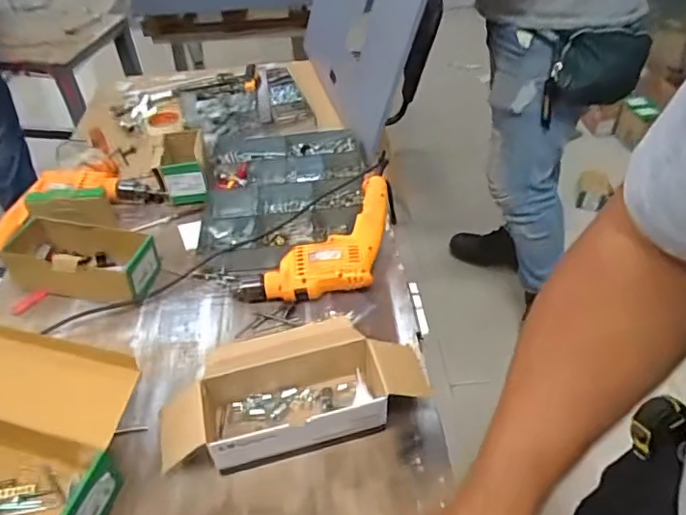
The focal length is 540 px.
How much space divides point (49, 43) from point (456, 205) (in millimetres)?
1392

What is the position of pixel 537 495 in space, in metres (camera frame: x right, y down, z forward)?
(0.124, 0.152, 0.351)

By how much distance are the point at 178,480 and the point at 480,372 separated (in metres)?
0.983

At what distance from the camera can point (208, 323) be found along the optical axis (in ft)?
2.823

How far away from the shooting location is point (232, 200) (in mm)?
1084

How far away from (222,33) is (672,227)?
2.121m

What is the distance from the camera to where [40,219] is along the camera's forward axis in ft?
3.042

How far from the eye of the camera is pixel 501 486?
357mm

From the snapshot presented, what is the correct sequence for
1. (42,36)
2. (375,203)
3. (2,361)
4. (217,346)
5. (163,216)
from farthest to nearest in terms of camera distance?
(42,36) > (163,216) > (375,203) > (217,346) > (2,361)

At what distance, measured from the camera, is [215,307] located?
2.909 ft

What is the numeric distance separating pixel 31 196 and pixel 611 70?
45.28 inches

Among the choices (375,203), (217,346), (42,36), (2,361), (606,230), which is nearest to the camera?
(606,230)

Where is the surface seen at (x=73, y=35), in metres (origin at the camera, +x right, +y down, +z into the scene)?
(-0.855, -0.707, 1.676)

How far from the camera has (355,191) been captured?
41.14 inches

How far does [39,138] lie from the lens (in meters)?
2.160

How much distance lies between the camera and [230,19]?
210.5cm

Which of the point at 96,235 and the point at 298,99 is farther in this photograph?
the point at 298,99

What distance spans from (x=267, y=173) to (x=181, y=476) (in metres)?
0.638

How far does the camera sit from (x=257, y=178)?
44.20 inches

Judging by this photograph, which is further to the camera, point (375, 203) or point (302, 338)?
point (375, 203)

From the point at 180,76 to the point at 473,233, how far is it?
104.0 cm

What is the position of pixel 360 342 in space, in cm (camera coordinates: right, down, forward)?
(2.3, 11.4, 72.2)

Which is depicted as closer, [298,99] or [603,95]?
[603,95]
